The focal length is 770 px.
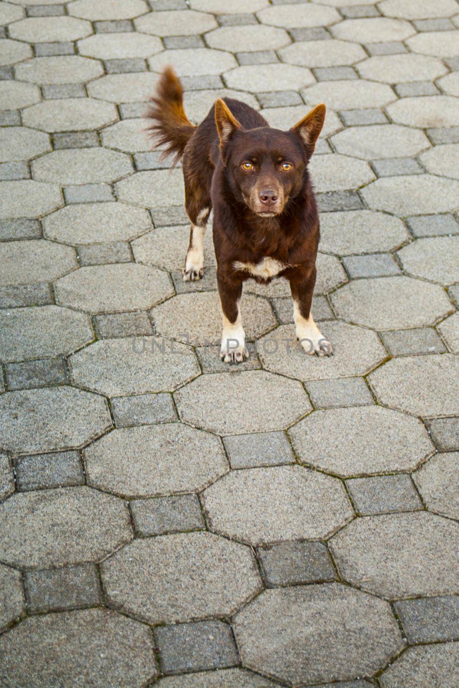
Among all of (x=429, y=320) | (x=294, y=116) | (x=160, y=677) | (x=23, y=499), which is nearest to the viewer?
(x=160, y=677)

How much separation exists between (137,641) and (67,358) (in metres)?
1.53

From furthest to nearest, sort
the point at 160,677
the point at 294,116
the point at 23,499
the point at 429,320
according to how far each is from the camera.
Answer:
the point at 294,116
the point at 429,320
the point at 23,499
the point at 160,677

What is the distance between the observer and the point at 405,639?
252 cm

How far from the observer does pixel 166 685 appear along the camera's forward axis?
239 cm

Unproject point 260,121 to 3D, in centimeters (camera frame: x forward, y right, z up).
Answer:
(380, 15, 110)

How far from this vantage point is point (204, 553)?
2787 millimetres

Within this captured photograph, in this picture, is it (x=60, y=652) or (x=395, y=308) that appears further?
(x=395, y=308)

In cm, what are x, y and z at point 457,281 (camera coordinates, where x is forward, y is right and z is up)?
(414, 122, 34)

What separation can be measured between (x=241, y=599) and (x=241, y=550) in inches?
8.1

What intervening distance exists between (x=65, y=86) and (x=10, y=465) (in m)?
3.58

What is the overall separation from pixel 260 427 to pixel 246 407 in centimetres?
13

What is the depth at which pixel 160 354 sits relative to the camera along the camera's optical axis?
371 cm

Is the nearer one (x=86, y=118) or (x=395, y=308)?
(x=395, y=308)

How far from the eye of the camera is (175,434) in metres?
3.28

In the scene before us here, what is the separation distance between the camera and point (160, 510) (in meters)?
2.95

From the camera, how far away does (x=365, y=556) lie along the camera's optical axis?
9.13 feet

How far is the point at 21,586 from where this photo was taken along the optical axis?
105 inches

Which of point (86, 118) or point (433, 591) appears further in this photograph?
point (86, 118)

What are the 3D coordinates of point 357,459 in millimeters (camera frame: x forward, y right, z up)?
(3172, 527, -473)

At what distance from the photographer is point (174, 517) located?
9.58 ft

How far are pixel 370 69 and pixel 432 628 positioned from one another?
4700 mm

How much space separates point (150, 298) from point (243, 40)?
3.30 meters
